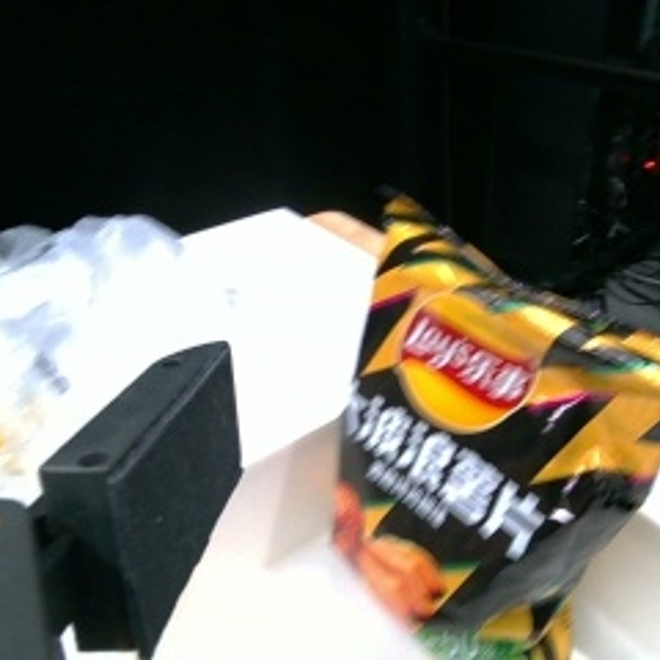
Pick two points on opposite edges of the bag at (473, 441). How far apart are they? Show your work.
Physical size ≈ 12.3 cm
Endpoints: (355, 385), (628, 516)
Size in the image = √((628 - 355)² + (516 - 385)²) = 303 px
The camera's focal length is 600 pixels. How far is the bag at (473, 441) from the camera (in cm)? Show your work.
Distance = focal length × physical size / size in the image = 600 × 12.3 / 303 = 24.4 cm
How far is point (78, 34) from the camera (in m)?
1.078
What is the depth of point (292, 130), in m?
1.474
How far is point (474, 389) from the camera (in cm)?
24.0
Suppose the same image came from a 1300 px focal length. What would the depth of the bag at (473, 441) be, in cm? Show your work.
Distance = focal length × physical size / size in the image = 1300 × 12.3 / 303 = 52.8 cm
